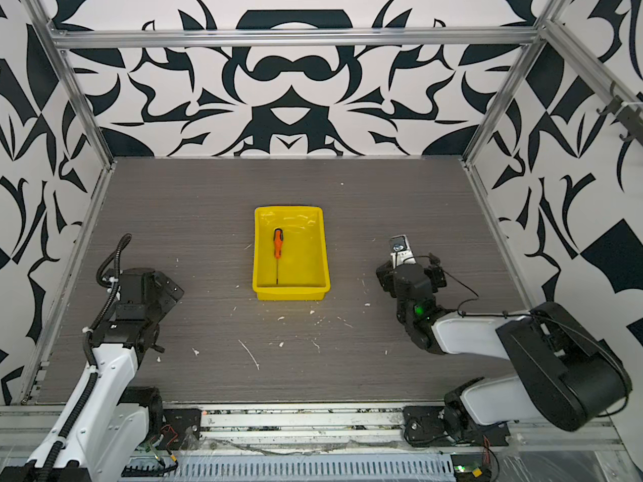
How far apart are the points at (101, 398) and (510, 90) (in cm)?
118.3
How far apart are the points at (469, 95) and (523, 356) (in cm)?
84.8
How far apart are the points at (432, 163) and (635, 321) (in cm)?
65.7
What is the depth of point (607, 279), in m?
0.768
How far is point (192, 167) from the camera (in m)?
1.240
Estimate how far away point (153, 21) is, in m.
0.941
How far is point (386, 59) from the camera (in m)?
1.020
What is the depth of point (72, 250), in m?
1.082
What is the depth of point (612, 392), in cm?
44.2
